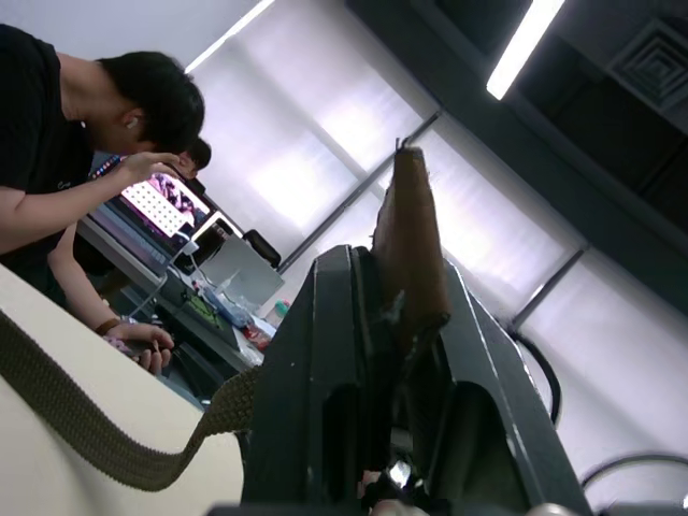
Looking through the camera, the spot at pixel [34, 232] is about 84.2 cm away.
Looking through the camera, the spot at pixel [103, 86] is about 91.8 cm away.
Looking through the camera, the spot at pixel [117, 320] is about 100.2 cm away.
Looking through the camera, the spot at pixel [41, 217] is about 83.9 cm away.
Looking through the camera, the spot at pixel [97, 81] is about 91.1 cm away.
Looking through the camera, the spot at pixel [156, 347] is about 95.9 cm away.
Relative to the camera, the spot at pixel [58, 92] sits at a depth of 84.3 cm.
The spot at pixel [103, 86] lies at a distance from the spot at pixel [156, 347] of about 58.6 cm.
